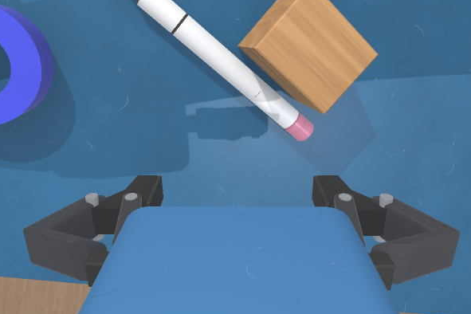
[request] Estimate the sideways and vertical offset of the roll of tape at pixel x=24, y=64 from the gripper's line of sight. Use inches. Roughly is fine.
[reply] left 4in; up 2in
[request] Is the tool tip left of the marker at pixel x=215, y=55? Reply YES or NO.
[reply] NO
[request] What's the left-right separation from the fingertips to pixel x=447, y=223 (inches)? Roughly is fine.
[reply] right 6in
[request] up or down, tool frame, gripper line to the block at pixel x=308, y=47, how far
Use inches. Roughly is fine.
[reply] up 2in
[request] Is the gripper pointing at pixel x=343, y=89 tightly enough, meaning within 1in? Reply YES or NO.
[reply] NO
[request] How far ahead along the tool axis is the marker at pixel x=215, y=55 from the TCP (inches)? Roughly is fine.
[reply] 2in
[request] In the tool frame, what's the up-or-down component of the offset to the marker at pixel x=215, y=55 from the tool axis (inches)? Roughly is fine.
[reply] up 2in
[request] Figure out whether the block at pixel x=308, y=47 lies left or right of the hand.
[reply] right
